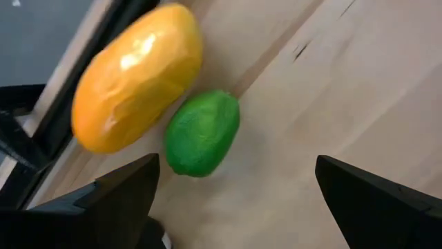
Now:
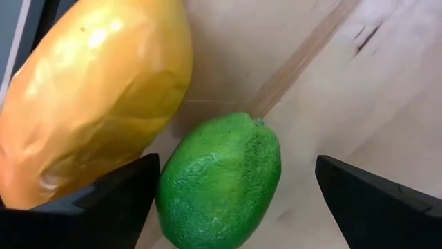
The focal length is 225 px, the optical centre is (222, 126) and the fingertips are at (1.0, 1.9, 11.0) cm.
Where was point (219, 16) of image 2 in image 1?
[217, 32]
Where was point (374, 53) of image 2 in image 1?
[305, 58]
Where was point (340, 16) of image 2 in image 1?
[287, 37]
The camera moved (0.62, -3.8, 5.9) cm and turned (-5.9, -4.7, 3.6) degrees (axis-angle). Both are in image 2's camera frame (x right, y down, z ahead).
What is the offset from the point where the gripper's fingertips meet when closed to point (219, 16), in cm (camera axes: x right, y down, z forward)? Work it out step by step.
In image 1: (217, 32)
Lens distortion: small
Corrected for the turn = (217, 32) rotated by (5.9, 4.7, -3.6) degrees = (229, 3)
Parallax in y = 3 − 16 = -13 px
Pixels from centre = 3 − 126 = -123 px
Depth = (focal length × move down − pixels from centre × move ahead) ÷ parallax = (225 × (-3.8) − (-123) × 5.9) ÷ (-13) = (-855 − (-725.7)) ÷ (-13) = -129.3 ÷ (-13) = 9.9 cm
Right of the camera = (x − centre x) × depth ÷ focal length = (219 − 222) × 9.9 ÷ 225 = -0.1 cm
Down from the camera = (y − centre y) × depth ÷ focal length = (16 − 126) × 9.9 ÷ 225 = -4.8 cm
From the fingertips = (right, down, depth) − fingertips = (-0.1, -4.8, 9.9) − (1.0, 1.9, 11.0) = (-1.1, -6.7, -1.1) cm
Would closing now pinch that exact spot? no
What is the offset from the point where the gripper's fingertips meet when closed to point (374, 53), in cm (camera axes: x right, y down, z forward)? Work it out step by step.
In image 1: (305, 58)
Lens distortion: small
Corrected for the turn = (305, 58) rotated by (5.9, 4.7, -3.6) degrees = (325, 23)
Parallax in x = 325 − 374 = -49 px
Pixels from centre = 325 − 222 = 103 px
Depth = (focal length × move right − pixels from centre × move ahead) ÷ parallax = (225 × 0.62 − 103 × 5.9) ÷ (-49) = (139.5 − 607.7) ÷ (-49) = -468.2 ÷ (-49) = 9.6 cm
Right of the camera = (x − centre x) × depth ÷ focal length = (374 − 222) × 9.6 ÷ 225 = 6.5 cm
Down from the camera = (y − centre y) × depth ÷ focal length = (53 − 126) × 9.6 ÷ 225 = -3.1 cm
From the fingertips = (right, down, depth) − fingertips = (6.5, -3.1, 9.6) − (1.0, 1.9, 11.0) = (5.5, -5.0, -1.4) cm
Would closing now pinch that exact spot? no
